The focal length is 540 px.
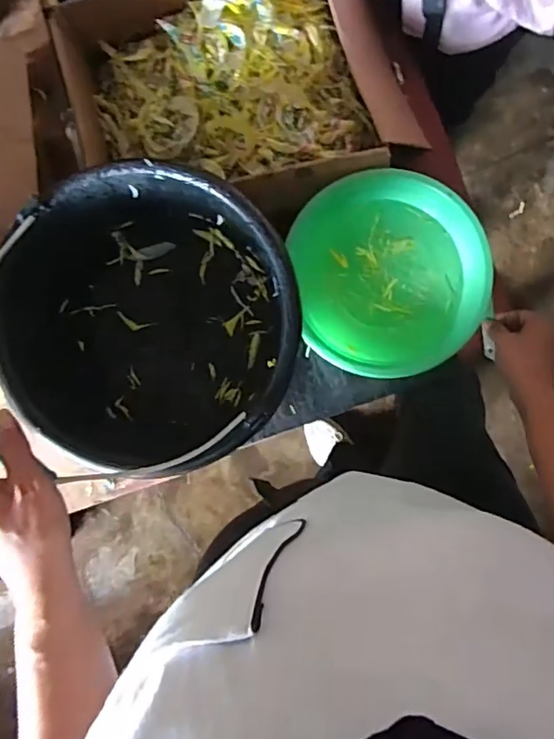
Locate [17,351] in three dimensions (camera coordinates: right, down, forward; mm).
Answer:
(-234, -19, 512)

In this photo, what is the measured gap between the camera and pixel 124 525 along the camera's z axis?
143.4 centimetres

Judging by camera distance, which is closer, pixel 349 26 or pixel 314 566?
pixel 314 566

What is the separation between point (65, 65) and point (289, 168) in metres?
0.277

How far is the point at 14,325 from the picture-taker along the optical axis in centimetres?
50.4

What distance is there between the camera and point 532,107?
1238 mm

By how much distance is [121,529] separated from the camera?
1436mm

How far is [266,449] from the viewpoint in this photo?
138.8cm

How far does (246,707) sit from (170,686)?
3.8 cm

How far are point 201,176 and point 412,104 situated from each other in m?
0.352

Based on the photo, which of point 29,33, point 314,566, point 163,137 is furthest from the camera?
point 29,33

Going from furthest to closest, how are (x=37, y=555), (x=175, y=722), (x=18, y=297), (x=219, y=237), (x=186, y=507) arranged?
(x=186, y=507)
(x=219, y=237)
(x=18, y=297)
(x=37, y=555)
(x=175, y=722)

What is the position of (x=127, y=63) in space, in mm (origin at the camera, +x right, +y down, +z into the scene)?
(-180, -370, 627)

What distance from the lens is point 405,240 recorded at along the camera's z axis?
0.651 meters

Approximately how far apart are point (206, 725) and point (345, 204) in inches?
20.17

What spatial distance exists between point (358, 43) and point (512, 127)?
863mm

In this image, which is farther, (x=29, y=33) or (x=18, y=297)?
(x=29, y=33)

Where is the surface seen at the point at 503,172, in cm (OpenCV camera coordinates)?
(57.0, -49.6, 126.3)

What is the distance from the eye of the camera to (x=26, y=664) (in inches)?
15.56

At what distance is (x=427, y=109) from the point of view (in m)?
0.663

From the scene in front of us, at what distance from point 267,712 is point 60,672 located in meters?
0.223

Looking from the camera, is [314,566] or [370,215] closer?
[314,566]

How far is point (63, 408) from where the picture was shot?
57.2cm
